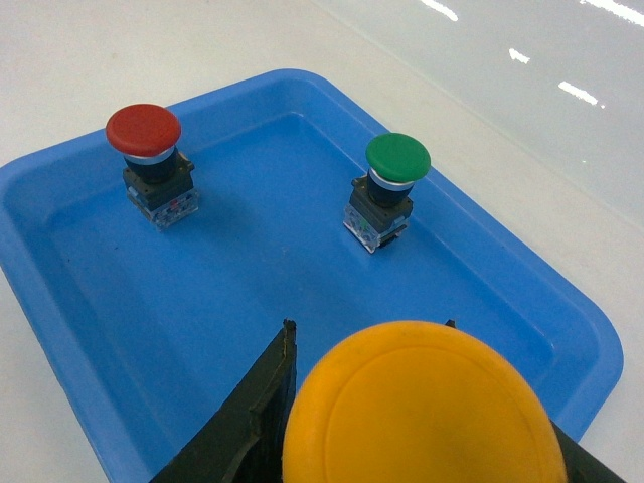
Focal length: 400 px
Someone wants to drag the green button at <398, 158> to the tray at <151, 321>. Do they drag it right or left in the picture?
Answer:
left
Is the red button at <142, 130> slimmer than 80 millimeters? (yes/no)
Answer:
yes
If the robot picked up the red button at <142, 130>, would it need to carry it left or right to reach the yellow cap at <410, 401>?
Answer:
right
